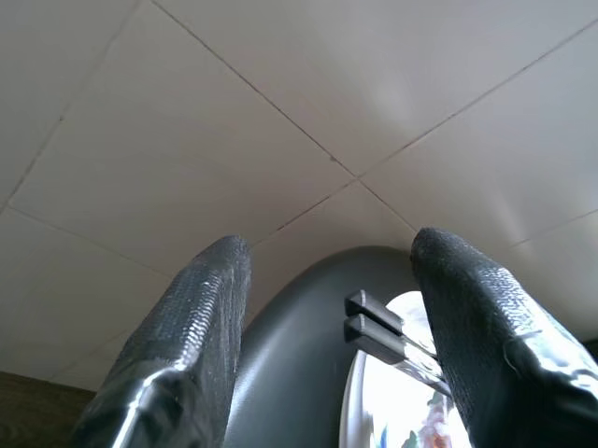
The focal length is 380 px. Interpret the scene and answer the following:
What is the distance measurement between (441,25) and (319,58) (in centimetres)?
7.0

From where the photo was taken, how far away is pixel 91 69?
217 mm

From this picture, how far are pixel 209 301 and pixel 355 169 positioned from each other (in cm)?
24.4

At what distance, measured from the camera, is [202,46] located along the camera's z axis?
21.2 cm

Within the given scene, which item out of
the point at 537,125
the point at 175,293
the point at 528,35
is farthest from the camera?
the point at 537,125

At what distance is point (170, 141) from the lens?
261mm

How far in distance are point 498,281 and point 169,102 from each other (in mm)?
223

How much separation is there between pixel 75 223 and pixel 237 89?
0.19 metres

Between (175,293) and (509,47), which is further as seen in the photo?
(509,47)

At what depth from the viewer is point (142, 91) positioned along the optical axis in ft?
0.75

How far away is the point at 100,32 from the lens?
0.663 feet

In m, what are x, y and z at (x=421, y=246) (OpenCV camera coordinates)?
(0.031, 0.007, 0.094)

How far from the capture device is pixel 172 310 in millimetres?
64

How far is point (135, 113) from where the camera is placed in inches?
9.49

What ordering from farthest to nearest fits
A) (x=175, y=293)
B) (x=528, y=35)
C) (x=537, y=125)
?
(x=537, y=125)
(x=528, y=35)
(x=175, y=293)

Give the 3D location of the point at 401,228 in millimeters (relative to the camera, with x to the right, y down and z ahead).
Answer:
(97, 8, 360)

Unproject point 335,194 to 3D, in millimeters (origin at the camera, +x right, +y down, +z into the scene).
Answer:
(31, -21, 318)

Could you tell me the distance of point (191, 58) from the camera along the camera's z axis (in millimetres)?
217

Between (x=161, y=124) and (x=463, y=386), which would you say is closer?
(x=463, y=386)

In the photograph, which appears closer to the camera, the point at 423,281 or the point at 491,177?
the point at 423,281

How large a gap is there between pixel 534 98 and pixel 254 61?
187 millimetres

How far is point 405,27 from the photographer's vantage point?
0.694 ft
